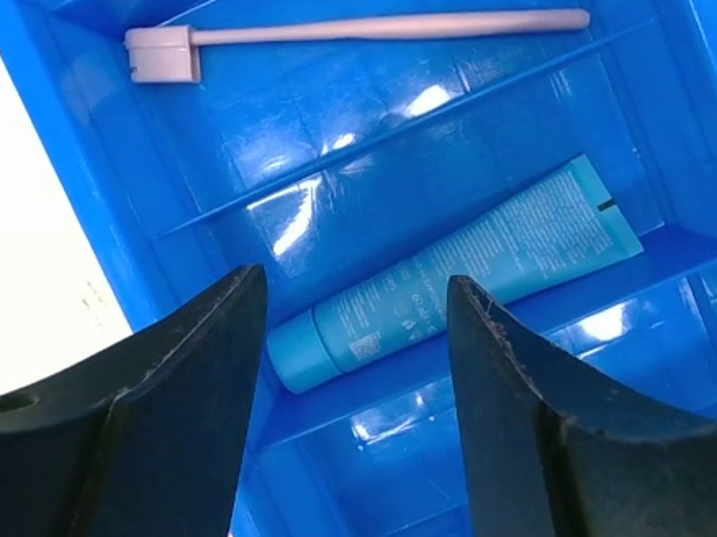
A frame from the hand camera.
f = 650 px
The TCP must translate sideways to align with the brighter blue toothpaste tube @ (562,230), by 8 cm right.
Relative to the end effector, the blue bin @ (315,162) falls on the left.
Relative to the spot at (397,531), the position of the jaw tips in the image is higher.
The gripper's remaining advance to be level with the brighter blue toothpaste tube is 7 cm.
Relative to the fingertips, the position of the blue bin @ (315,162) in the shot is higher.
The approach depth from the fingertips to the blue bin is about 10 cm.
